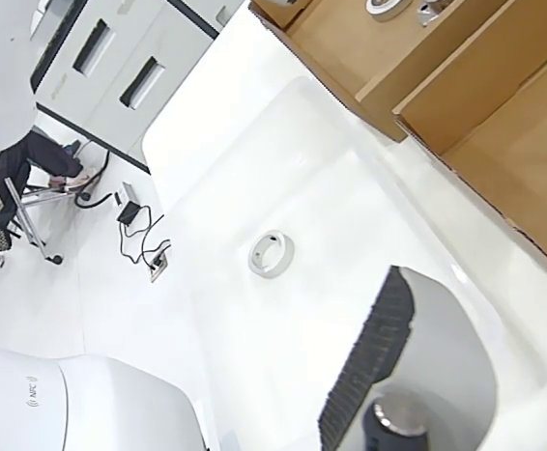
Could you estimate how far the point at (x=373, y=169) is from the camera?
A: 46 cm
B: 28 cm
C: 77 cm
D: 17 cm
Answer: A
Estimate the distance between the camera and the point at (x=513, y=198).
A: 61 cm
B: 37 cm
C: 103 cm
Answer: B
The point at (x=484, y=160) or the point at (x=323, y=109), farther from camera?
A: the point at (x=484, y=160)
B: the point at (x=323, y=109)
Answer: B
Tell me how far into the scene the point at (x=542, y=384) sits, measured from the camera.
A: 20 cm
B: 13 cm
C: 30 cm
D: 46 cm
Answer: C
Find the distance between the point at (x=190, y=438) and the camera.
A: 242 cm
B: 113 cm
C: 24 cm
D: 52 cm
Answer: D
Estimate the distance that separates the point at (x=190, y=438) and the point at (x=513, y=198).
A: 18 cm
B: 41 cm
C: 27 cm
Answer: B
